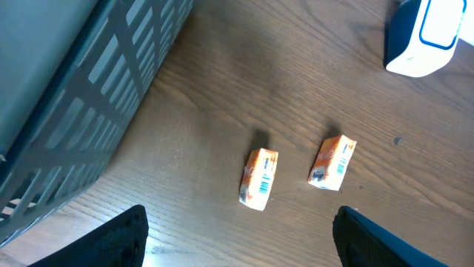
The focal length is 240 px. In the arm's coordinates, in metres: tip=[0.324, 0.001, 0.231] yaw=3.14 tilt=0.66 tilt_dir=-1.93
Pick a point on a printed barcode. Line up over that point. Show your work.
Printed barcode: pixel (341, 166)
Spot straight below the gripper: (190, 185)
Gap right in the image ≈ 0.198 m
Gap up in the image ≈ 0.027 m
Image right, in the arm's axes = (cos(yaw), sin(yaw)) = (cos(3.14), sin(3.14)) = (-1.000, 0.002)
Image up, in the arm's axes = (-sin(yaw), cos(yaw)) = (-0.002, -1.000)
Move = gap right * image right + gap up * image up = 0.198 * (-1.000, 0.002) + 0.027 * (-0.002, -1.000) = (-0.198, -0.027) m
Goal = tip + move = (0.324, 0.001) + (-0.198, -0.027) = (0.126, -0.026) m
Distance to move = sqrt((-0.198)^2 + (-0.027)^2) = 0.200 m
Lined up to begin with (within 0.02 m)? 0.200 >= 0.02, so no
